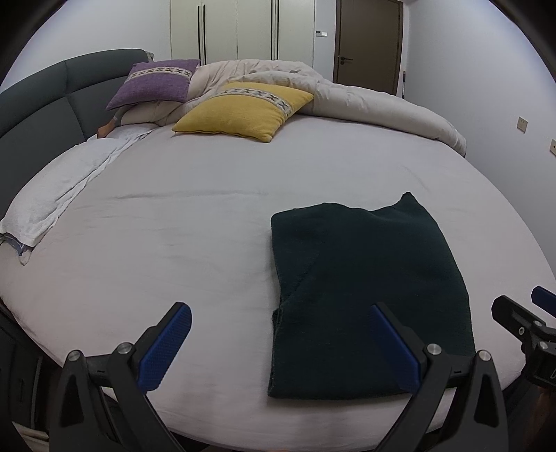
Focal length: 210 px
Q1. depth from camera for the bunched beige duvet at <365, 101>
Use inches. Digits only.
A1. 26.7

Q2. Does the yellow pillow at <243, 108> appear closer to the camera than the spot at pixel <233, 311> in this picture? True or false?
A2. False

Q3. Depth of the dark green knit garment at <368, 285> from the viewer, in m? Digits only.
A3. 0.219

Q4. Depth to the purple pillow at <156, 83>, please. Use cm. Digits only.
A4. 63.4

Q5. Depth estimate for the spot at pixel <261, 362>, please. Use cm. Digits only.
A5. 17.5

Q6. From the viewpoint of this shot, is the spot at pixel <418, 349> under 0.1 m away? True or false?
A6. True

